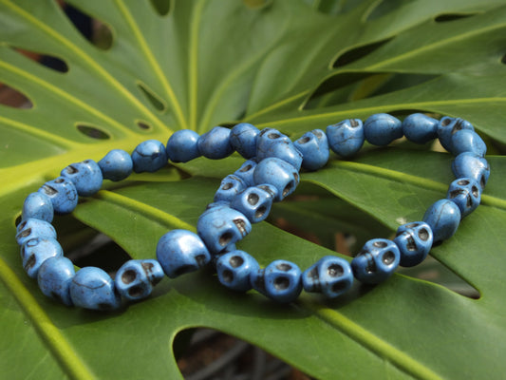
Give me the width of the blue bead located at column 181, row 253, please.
0.9 centimeters.
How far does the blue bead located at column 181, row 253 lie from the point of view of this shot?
16.5 centimeters.
